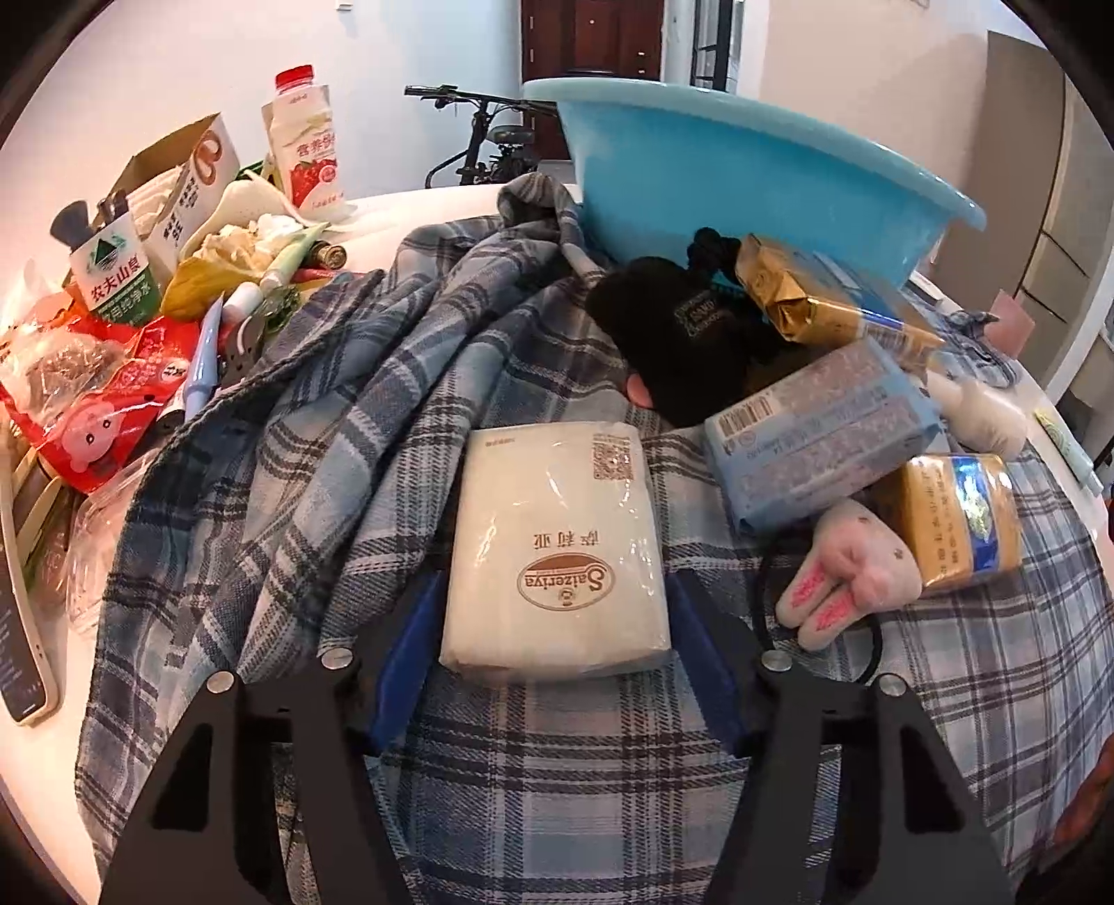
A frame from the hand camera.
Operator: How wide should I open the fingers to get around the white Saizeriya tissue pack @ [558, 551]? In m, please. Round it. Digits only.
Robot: 0.05
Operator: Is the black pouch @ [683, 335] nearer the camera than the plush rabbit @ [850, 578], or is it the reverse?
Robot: plush rabbit
